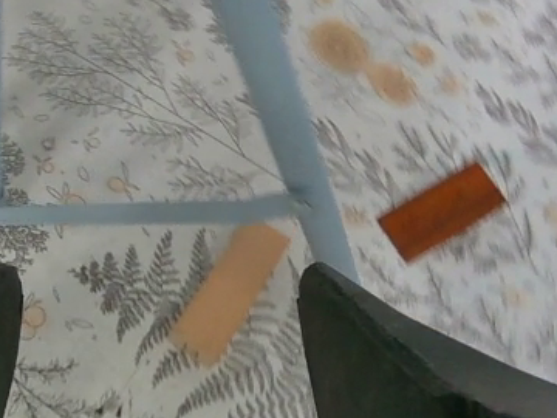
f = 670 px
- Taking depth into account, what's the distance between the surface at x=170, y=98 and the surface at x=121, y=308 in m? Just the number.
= 0.125
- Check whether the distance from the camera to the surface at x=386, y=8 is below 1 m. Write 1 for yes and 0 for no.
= 1
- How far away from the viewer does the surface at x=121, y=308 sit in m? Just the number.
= 0.306
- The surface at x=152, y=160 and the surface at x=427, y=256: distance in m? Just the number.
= 0.157
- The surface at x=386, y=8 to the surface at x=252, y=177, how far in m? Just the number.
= 0.171
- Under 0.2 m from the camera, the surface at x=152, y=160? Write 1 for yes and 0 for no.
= 0
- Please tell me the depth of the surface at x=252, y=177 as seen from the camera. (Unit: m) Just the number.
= 0.364
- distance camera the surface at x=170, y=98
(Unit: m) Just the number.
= 0.367
